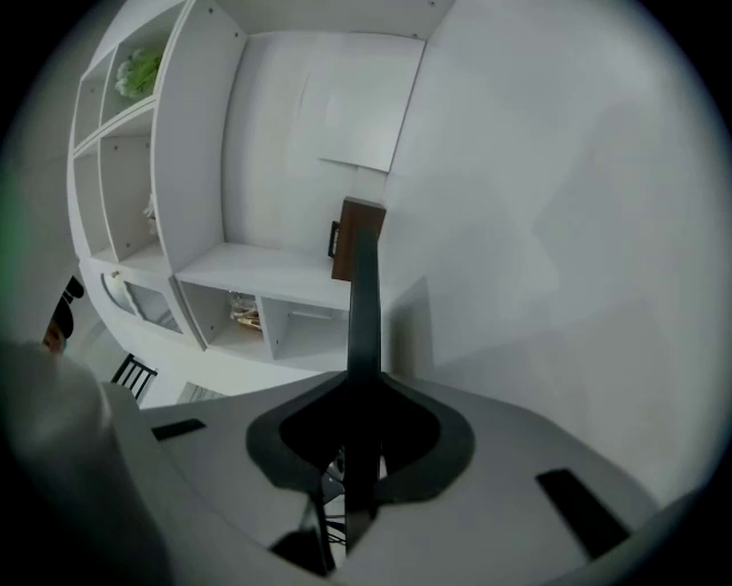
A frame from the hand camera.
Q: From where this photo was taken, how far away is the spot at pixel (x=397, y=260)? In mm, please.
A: 250
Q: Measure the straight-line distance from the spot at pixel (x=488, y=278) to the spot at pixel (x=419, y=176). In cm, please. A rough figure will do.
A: 19
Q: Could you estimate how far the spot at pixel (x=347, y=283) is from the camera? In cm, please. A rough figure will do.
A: 45
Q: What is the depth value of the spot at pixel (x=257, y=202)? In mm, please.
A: 448
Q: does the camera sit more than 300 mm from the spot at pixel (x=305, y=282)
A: yep
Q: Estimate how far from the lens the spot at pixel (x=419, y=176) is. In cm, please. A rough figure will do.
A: 21
